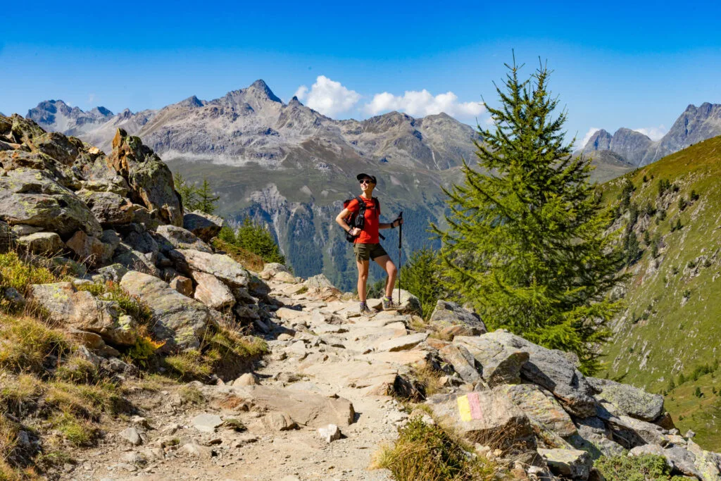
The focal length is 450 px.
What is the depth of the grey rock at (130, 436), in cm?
609.0
